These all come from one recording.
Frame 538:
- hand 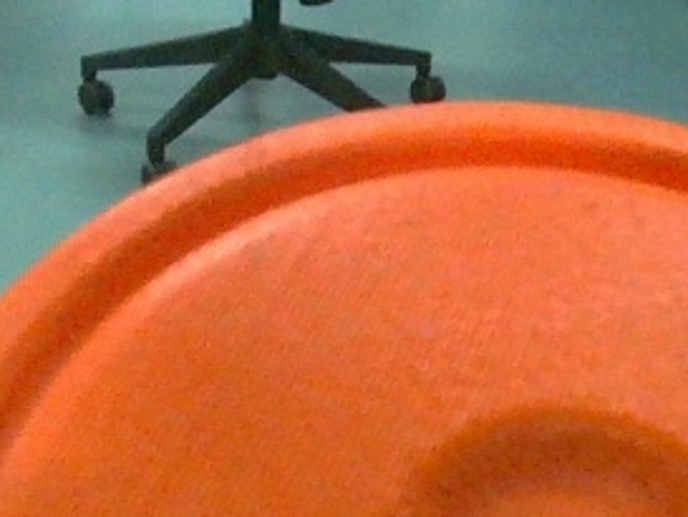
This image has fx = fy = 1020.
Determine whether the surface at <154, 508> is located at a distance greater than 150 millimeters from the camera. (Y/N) N
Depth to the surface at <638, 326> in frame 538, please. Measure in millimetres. 106
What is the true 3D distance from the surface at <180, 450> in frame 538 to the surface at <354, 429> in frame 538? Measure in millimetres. 17
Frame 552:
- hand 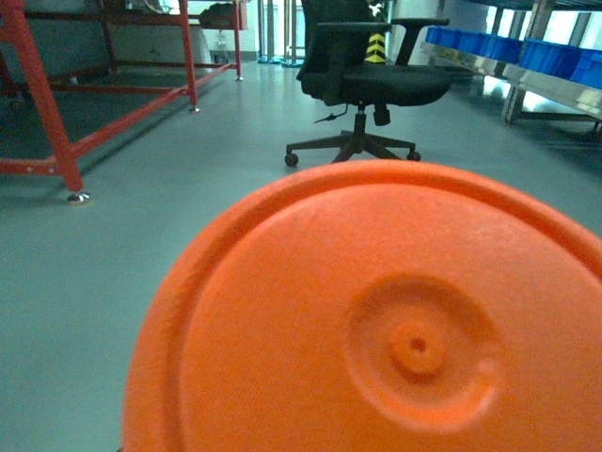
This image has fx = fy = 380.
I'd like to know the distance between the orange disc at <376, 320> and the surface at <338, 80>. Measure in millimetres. 1364
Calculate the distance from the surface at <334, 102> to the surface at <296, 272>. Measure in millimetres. 1394
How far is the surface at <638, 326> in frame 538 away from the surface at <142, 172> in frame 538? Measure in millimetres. 1451
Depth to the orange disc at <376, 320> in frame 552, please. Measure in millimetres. 89
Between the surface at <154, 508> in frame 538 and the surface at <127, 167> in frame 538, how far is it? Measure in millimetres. 1533
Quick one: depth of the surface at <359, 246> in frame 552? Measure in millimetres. 97
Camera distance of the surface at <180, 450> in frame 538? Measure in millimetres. 98
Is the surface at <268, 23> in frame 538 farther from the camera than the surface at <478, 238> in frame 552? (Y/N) Y
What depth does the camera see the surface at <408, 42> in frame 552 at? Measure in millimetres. 1668
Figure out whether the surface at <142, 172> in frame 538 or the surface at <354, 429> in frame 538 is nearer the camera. surface at <354, 429> in frame 538
